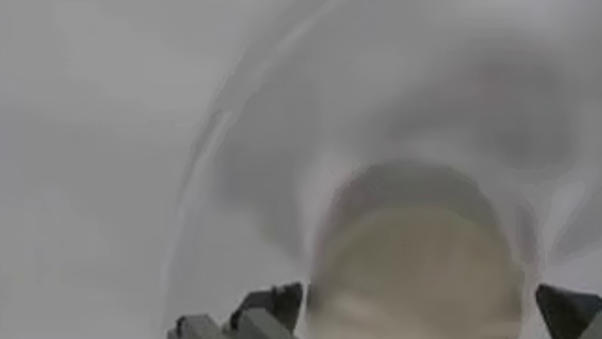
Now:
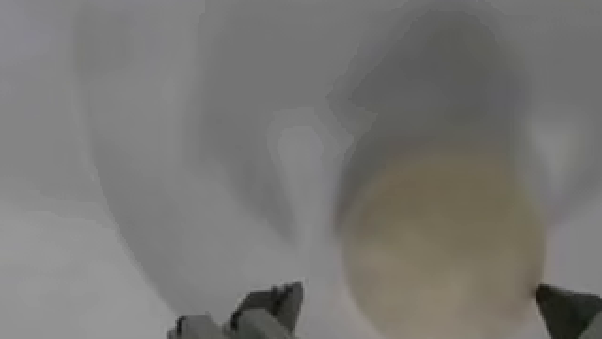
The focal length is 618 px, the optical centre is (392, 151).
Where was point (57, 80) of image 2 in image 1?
[137, 296]
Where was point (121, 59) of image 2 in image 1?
[205, 298]
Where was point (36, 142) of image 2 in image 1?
out of view
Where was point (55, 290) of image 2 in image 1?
out of view
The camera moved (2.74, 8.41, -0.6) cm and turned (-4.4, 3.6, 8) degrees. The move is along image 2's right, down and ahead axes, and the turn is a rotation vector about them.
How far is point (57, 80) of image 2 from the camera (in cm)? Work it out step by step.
Same point in image 1: (137, 296)
Lens distortion: small
Without the rotation = (137, 296) rotated by (4.4, -3.6, -8) degrees = (115, 287)
Disparity in y = 287 - 80 = 207 px
Pixels from centre = 287 - 151 = 136 px
Depth = (focal length · move down - pixels from centre · move ahead) / disparity = (618 · 8.41 - 136 · (-0.6)) / 207 = (5197.38 - (-81.6)) / 207 = 5278.98 / 207 = 25.5 cm
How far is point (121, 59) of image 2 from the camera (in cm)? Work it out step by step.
Same point in image 1: (205, 298)
Lens distortion: small
Without the rotation = (205, 298) rotated by (4.4, -3.6, -8) degrees = (185, 278)
Disparity in y = 278 - 59 = 219 px
Pixels from centre = 278 - 151 = 127 px
Depth = (focal length · move down - pixels from centre · move ahead) / disparity = (618 · 8.41 - 127 · (-0.6)) / 219 = (5197.38 - (-76.2)) / 219 = 5273.58 / 219 = 24.1 cm
